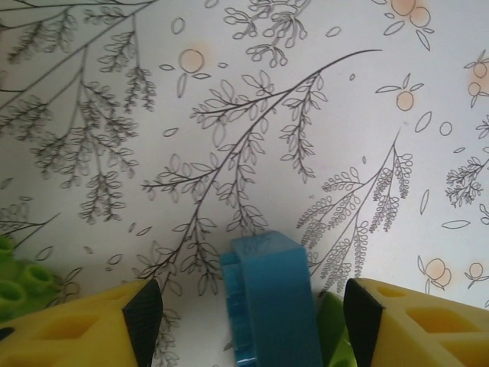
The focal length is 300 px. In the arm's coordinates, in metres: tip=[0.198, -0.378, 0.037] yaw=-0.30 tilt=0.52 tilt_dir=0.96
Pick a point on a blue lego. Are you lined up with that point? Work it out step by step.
Blue lego: at (272, 298)
Spot straight below the gripper: (252, 292)
Offset right in the picture ~ 0.004 m
Offset up in the picture ~ 0.001 m
Picture right, in the arm's axes = (cos(yaw), sin(yaw)) = (cos(-0.30), sin(-0.30)) = (0.955, -0.296)
Picture up, in the arm's axes = (-sin(yaw), cos(yaw)) = (0.296, 0.955)
Move = offset right * picture right + offset up * picture up = 0.004 * (0.955, -0.296) + 0.001 * (0.296, 0.955) = (0.004, 0.000) m
New position = tip + move = (0.198, -0.378) + (0.004, 0.000) = (0.202, -0.378) m
Length of the move = sqrt(0.004**2 + 0.000**2) = 0.004 m
Lined up (within 0.02 m)? 0.004 < 0.02, so yes
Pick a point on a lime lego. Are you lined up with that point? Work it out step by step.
Lime lego: at (330, 336)
Spot straight below the gripper: (252, 292)
Offset right in the picture ~ 0.032 m
Offset up in the picture ~ -0.023 m
Picture right, in the arm's axes = (cos(yaw), sin(yaw)) = (cos(-0.30), sin(-0.30)) = (0.955, -0.296)
Picture up, in the arm's axes = (-sin(yaw), cos(yaw)) = (0.296, 0.955)
Move = offset right * picture right + offset up * picture up = 0.032 * (0.955, -0.296) + (-0.023) * (0.296, 0.955) = (0.024, -0.031) m
New position = tip + move = (0.198, -0.378) + (0.024, -0.031) = (0.222, -0.409) m
Length of the move = sqrt(0.024**2 + (-0.031)**2) = 0.039 m
Lined up (within 0.02 m)? 0.039 >= 0.02, so no
